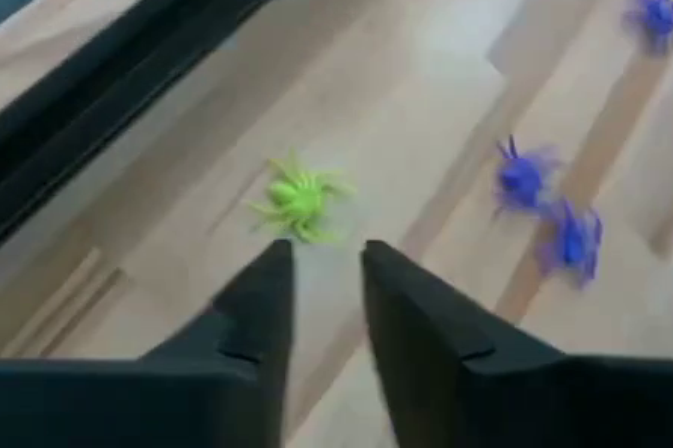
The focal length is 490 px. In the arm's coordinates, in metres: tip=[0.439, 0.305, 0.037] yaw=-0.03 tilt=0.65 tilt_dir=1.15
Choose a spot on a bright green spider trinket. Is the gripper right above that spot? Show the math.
Bright green spider trinket: pixel (301, 199)
Going straight down, the gripper lands at: (284, 275)
Error right in the picture: about 0.005 m
Error up in the picture: about 0.023 m
Picture right, in the arm's axes = (cos(yaw), sin(yaw)) = (cos(-0.03), sin(-0.03)) = (1.000, -0.030)
Picture up, in the arm's axes = (-sin(yaw), cos(yaw)) = (0.030, 1.000)
Move = error right * picture right + error up * picture up = 0.005 * (1.000, -0.030) + 0.023 * (0.030, 1.000) = (0.006, 0.023) m
Target = tip + move = (0.439, 0.305) + (0.006, 0.023) = (0.445, 0.328) m
Length of the move = sqrt(0.006^2 + 0.023^2) = 0.024 m
Lined up (within 0.02 m)? 0.024 >= 0.02, so no
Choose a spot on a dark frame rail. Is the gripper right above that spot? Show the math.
Dark frame rail: pixel (106, 103)
Going straight down, the gripper lands at: (284, 275)
Error right in the picture: about -0.053 m
Error up in the picture: about 0.043 m
Picture right, in the arm's axes = (cos(yaw), sin(yaw)) = (cos(-0.03), sin(-0.03)) = (1.000, -0.030)
Picture up, in the arm's axes = (-sin(yaw), cos(yaw)) = (0.030, 1.000)
Move = error right * picture right + error up * picture up = -0.053 * (1.000, -0.030) + 0.043 * (0.030, 1.000) = (-0.052, 0.045) m
Target = tip + move = (0.439, 0.305) + (-0.052, 0.045) = (0.387, 0.350) m
Length of the move = sqrt((-0.052)^2 + 0.045^2) = 0.069 m
Lined up (within 0.02 m)? 0.069 >= 0.02, so no
